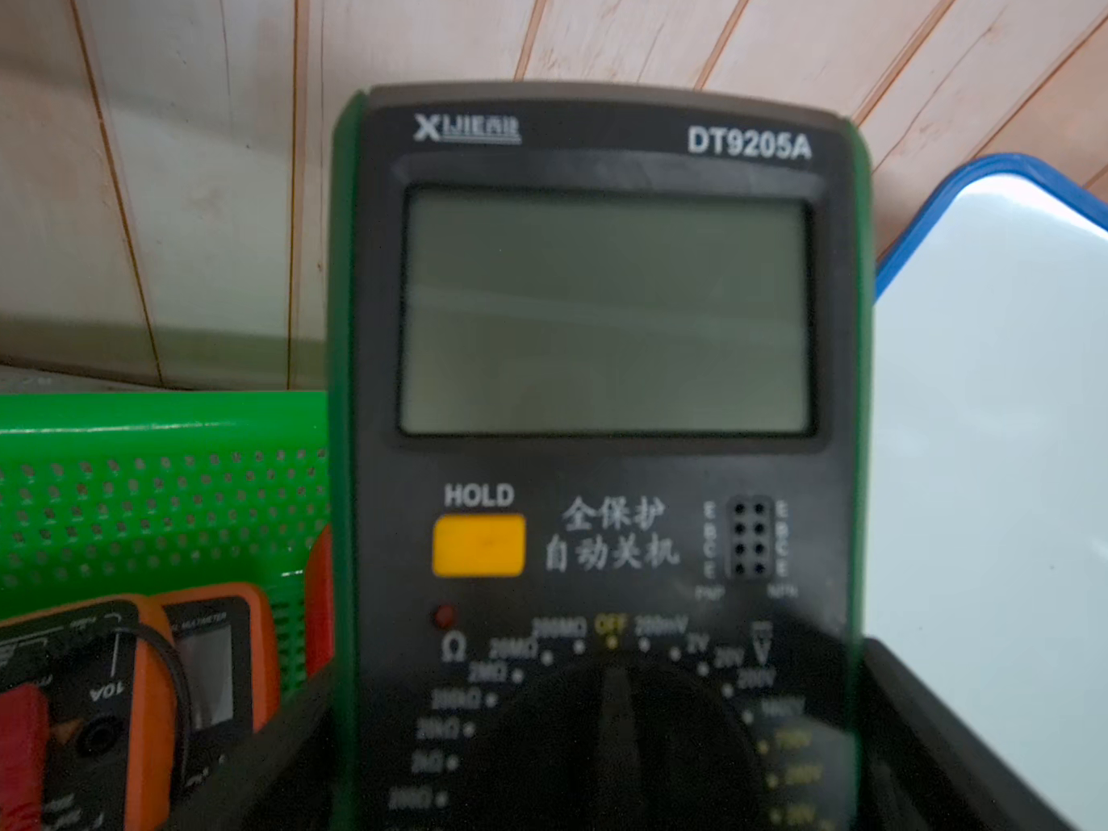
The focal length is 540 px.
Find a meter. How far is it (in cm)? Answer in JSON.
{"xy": [597, 382], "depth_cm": 7.0}
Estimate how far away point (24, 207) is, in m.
0.217
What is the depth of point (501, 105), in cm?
6.8
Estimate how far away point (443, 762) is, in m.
0.066
